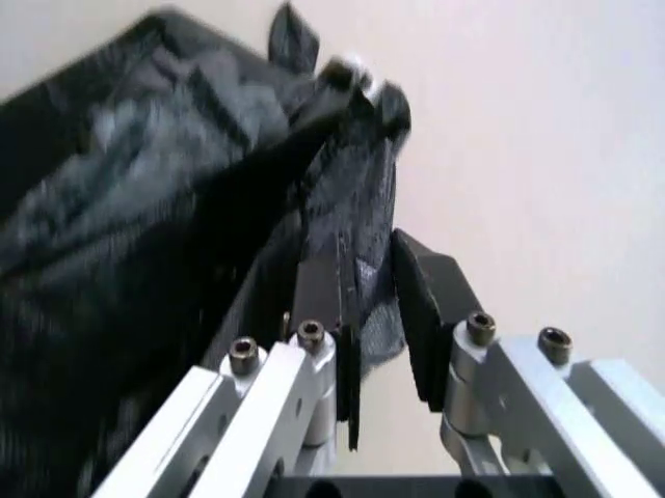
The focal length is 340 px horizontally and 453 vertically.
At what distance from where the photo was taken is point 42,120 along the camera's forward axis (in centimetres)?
26.3

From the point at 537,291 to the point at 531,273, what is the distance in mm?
18

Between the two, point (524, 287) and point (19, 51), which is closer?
point (19, 51)

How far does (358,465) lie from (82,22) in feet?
1.304

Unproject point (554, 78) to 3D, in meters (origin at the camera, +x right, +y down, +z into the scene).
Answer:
(0.318, -0.182, 0.471)

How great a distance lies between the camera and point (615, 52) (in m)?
0.494

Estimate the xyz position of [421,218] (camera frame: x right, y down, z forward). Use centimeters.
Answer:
(10.4, -2.8, 38.0)

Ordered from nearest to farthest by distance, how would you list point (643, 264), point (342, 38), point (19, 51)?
point (19, 51) < point (342, 38) < point (643, 264)

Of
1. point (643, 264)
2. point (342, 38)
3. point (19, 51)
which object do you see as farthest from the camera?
point (643, 264)

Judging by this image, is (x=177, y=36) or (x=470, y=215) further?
(x=470, y=215)

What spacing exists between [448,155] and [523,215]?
118 mm

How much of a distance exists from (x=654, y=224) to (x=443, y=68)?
342 mm

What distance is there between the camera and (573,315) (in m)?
0.423

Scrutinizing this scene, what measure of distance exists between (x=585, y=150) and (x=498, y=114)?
0.486ft

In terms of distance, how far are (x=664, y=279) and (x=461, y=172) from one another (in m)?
0.331

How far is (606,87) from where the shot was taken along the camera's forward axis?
49.1 centimetres

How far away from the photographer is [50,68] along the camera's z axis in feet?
0.956

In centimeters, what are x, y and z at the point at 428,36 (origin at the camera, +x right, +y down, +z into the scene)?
(12.5, -20.0, 42.0)

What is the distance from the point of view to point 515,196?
0.427m

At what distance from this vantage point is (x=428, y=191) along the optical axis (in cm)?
38.9

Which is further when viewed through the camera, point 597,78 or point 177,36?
point 597,78

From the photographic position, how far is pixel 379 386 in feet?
1.106

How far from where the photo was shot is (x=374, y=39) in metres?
0.397
